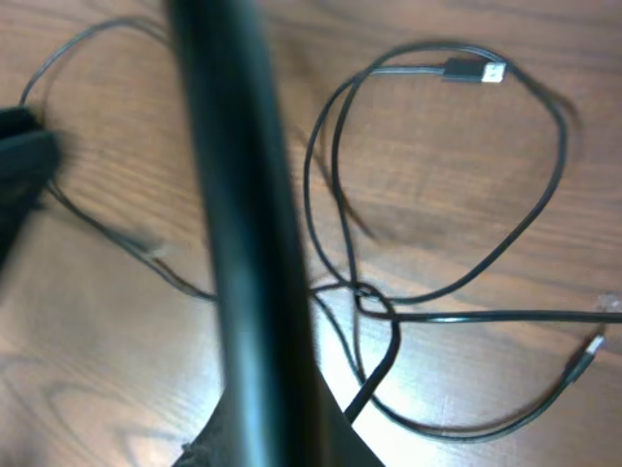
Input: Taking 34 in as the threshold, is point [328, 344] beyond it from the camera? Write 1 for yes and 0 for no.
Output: 0
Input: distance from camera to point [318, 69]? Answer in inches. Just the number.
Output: 14.1
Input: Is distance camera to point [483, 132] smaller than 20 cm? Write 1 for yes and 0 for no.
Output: 0
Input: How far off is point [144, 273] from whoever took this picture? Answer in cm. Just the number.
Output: 41.4
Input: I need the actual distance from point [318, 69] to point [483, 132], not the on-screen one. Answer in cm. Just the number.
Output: 14.2
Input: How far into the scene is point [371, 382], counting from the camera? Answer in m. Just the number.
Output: 0.347
